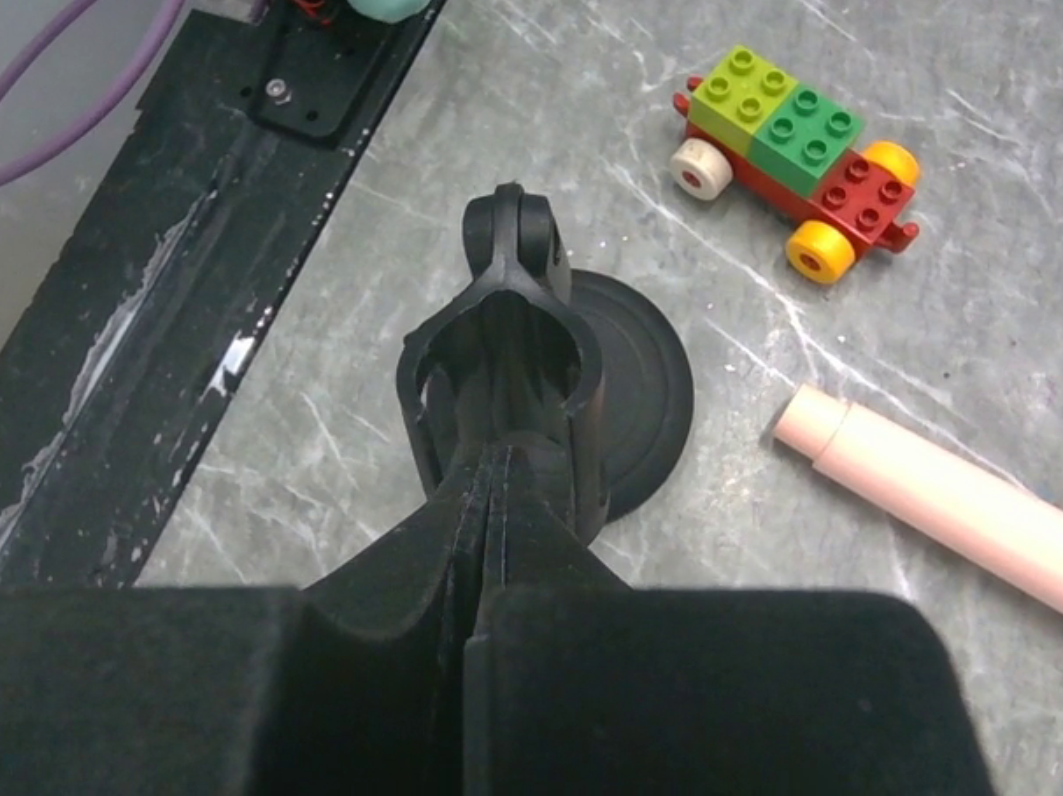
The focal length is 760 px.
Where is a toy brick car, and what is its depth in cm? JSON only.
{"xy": [769, 134], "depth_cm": 30.8}
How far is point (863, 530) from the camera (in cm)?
31.0
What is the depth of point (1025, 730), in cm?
28.5
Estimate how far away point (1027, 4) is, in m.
0.362
